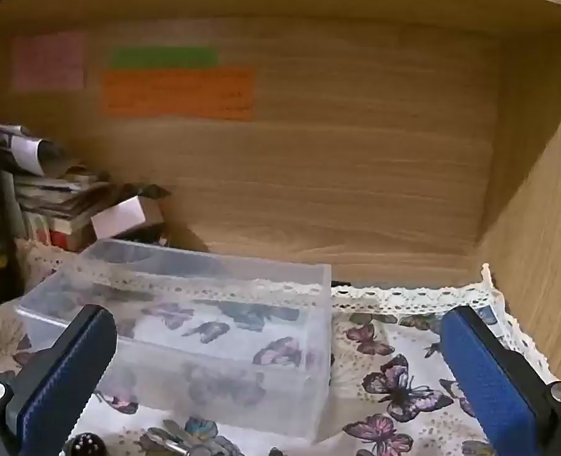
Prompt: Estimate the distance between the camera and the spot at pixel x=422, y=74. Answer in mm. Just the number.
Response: 417

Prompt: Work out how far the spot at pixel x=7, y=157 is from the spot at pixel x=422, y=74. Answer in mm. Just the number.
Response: 511

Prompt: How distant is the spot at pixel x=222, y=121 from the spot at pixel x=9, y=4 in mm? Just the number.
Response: 289

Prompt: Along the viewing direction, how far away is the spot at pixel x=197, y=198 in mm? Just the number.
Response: 498

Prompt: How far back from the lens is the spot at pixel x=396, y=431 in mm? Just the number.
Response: 269

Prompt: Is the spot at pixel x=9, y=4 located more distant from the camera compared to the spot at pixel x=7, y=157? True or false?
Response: False

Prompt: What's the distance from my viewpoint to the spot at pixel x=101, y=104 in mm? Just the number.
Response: 461

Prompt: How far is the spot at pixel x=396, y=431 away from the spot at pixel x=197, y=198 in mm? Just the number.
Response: 367

